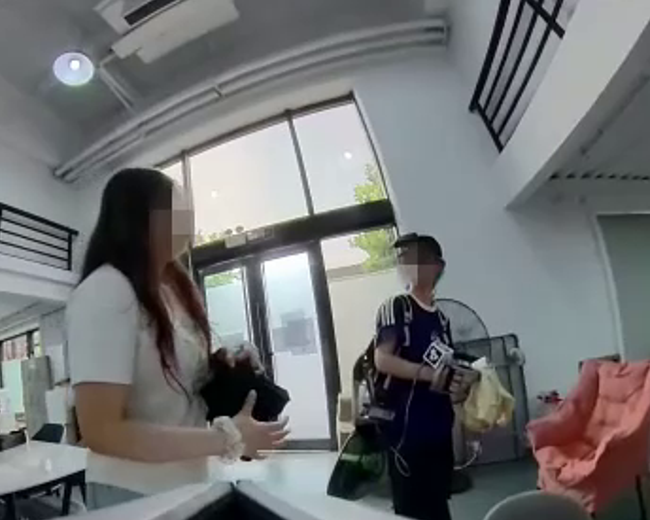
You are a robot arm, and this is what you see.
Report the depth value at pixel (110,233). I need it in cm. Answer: 50.3 cm
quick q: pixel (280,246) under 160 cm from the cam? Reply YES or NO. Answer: NO
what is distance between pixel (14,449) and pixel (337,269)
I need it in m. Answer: 3.350 m
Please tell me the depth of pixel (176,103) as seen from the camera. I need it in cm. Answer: 350.3 cm
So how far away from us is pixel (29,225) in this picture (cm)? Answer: 272.8 cm
